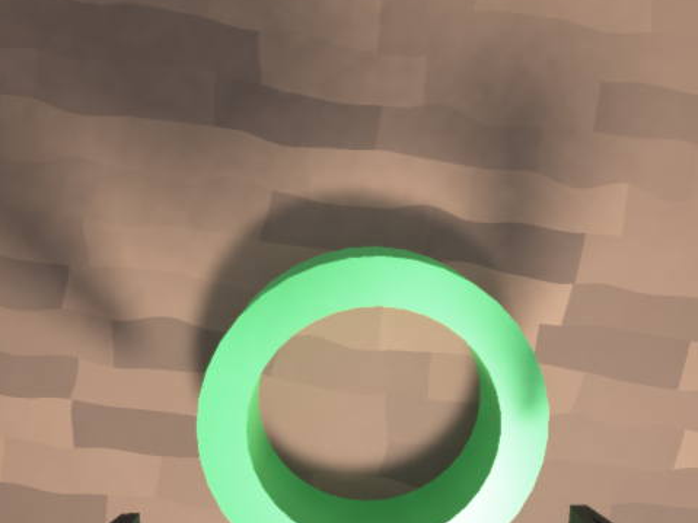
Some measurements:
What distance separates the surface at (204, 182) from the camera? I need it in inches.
That's 6.7 in.
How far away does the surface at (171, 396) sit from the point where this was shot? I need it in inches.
Its depth is about 7.0 in.
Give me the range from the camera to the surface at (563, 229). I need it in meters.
About 0.173 m.
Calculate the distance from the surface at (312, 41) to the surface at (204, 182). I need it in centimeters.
I'd say 5.5 cm.
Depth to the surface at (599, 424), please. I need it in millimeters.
Maybe 184 mm.
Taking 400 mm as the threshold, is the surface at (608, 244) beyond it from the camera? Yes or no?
No
